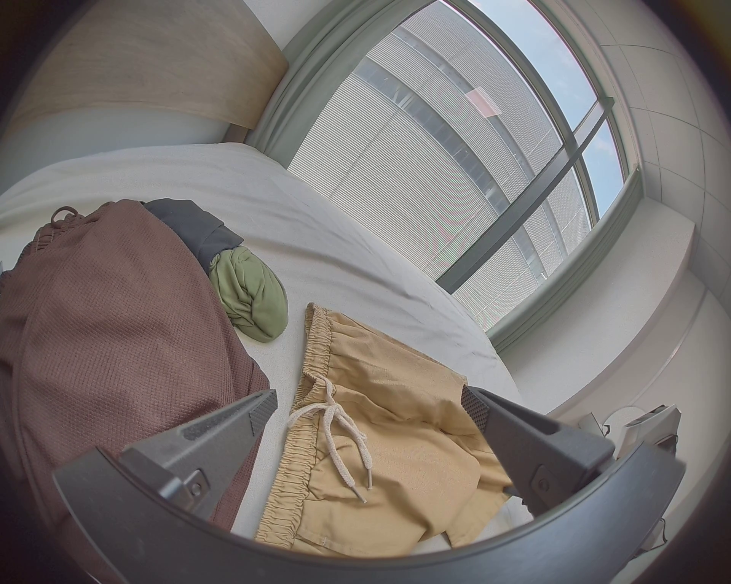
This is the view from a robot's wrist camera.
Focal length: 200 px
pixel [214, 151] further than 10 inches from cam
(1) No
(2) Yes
2
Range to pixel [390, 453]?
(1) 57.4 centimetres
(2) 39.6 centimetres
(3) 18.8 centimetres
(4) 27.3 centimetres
3
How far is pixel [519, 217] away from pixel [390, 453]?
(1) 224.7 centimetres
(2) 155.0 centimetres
2
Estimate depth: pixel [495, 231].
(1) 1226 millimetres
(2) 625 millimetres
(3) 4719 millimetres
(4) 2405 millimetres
1
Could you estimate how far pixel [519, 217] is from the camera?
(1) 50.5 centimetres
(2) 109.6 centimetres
2
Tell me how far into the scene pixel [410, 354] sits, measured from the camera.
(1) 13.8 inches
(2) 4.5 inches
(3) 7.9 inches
1
